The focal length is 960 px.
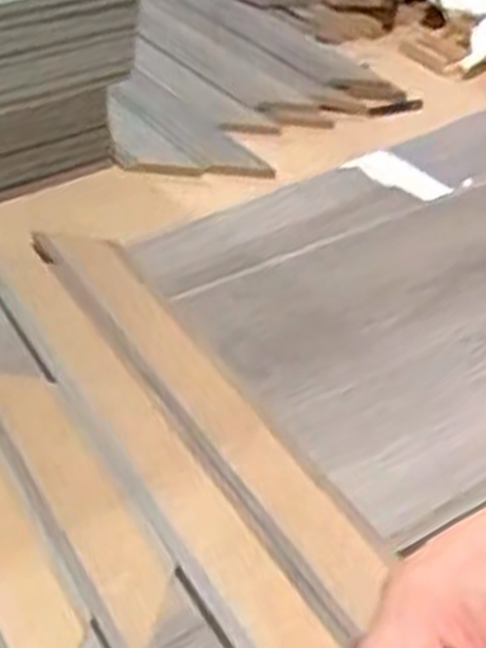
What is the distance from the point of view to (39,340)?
0.584 m

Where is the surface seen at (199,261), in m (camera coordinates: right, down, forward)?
(-0.029, -0.043, 0.656)

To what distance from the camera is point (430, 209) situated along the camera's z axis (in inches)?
27.58

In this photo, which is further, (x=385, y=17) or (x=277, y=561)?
(x=385, y=17)

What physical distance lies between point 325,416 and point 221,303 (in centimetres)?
12.0

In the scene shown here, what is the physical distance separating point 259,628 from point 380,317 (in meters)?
0.228

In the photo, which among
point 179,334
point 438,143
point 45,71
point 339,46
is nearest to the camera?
point 179,334

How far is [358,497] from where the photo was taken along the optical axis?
49.3 cm

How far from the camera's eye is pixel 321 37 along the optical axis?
3.103 feet

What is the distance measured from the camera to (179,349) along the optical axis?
22.90 inches

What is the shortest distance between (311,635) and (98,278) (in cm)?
28.8

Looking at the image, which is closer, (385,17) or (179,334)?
(179,334)

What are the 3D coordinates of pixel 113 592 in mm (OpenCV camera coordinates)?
(-59, 123, 460)

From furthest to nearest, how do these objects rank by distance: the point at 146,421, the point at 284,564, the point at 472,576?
1. the point at 146,421
2. the point at 284,564
3. the point at 472,576

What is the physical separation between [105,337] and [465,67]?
0.487 m

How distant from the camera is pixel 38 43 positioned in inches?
24.99

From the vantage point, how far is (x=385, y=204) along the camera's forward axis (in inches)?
27.88

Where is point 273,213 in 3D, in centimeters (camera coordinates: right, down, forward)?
(2.3, -8.2, 70.8)

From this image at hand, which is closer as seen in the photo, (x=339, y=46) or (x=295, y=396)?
(x=295, y=396)

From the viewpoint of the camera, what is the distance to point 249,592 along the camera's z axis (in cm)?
45.5

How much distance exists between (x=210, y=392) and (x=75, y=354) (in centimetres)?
8.7

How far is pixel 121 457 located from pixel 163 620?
0.096m

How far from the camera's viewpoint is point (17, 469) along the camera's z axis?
51.0 cm
